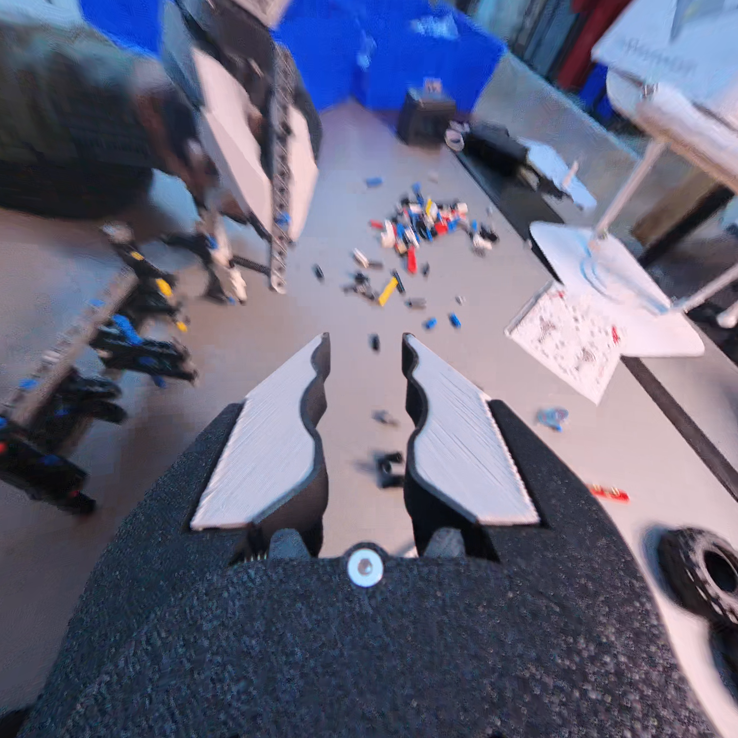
- Can you tell how far the blue bin at pixel (383, 52) is from the camera (inches)?
- roughly 18.4 in
- Can you tell how far the printed sheet at pixel (567, 343) is from the camera (inches)?
- roughly 13.0 in
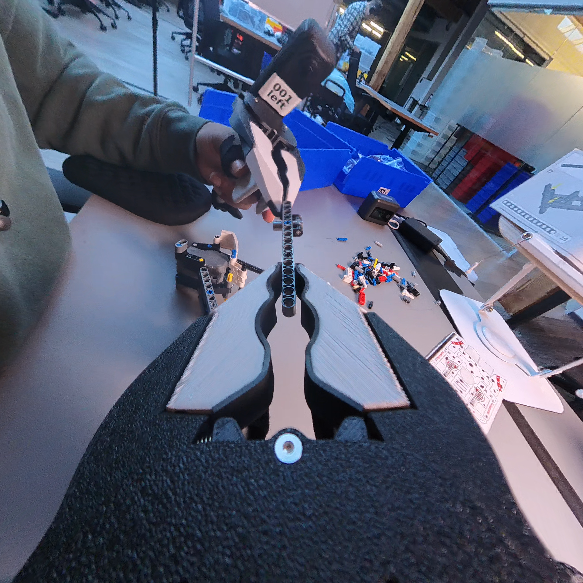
- Can you tell how far the black cross connector at pixel (292, 223) is from the camera (inches)?
- roughly 7.6 in
- Can you tell how far the grey table at pixel (126, 284) is from the camera (inches)?
- roughly 10.1 in
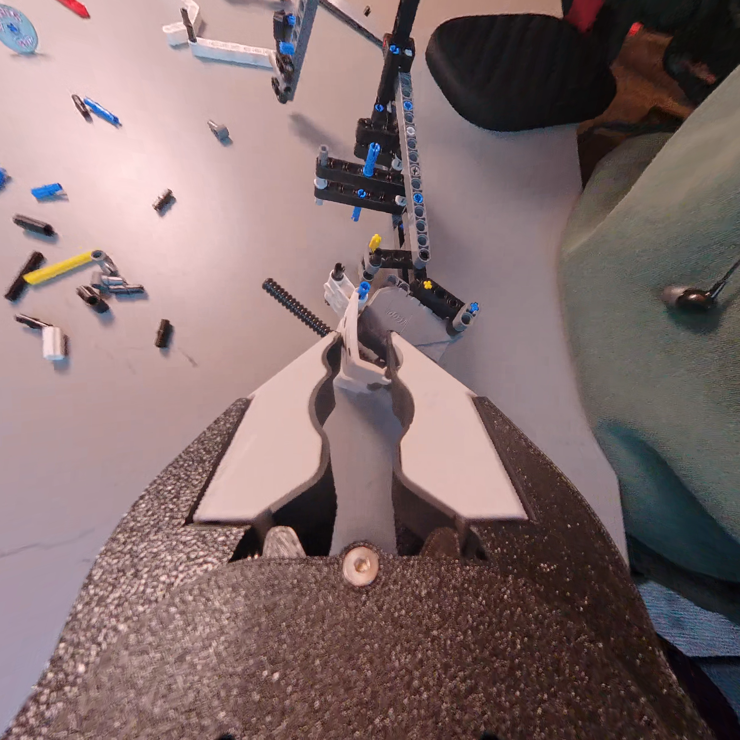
- Can you tell how far the yellow axle at pixel (60, 266) is from the camera (inches)?
- roughly 6.9 in
- Can you tell how far the grey bench at pixel (200, 240) is from the camera (inches)?
- roughly 7.8 in
